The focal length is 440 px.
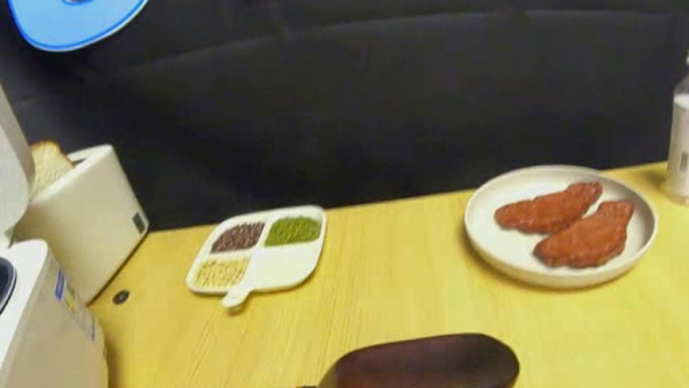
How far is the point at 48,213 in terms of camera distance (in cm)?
40.9

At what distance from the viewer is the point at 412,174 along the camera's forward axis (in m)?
0.67

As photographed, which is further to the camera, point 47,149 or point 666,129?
point 666,129

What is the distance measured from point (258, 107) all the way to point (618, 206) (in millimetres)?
504

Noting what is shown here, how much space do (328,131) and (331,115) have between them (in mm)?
28

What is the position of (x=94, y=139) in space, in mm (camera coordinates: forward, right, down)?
(636, -421, -106)

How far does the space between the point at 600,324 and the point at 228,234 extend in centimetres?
43.7

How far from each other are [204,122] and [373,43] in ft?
0.94

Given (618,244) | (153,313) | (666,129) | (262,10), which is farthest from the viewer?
(666,129)

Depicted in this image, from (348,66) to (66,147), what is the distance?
1.650ft

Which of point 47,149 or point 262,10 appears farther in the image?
point 262,10

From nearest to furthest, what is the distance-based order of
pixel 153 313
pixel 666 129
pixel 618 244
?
1. pixel 618 244
2. pixel 153 313
3. pixel 666 129

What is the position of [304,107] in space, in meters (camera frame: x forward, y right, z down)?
(0.619, -0.059, -0.143)

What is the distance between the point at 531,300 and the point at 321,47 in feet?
1.50

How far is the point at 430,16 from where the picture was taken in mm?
552

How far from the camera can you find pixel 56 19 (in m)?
0.52

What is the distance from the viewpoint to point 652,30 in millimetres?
536

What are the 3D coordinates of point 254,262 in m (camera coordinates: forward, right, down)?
(0.463, -0.099, 0.086)

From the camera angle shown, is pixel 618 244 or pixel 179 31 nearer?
pixel 618 244

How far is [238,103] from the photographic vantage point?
2.020ft

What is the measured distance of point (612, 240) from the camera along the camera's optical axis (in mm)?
366

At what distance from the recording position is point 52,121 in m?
0.61

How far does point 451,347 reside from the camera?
65mm
